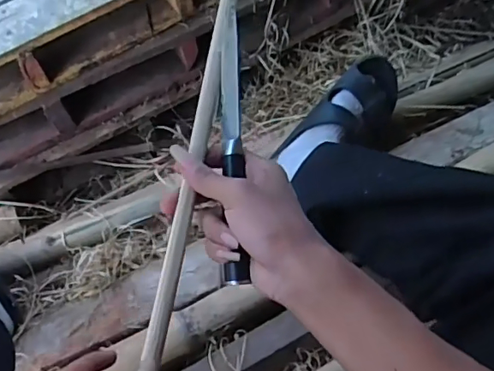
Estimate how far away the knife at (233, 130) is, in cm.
39.0
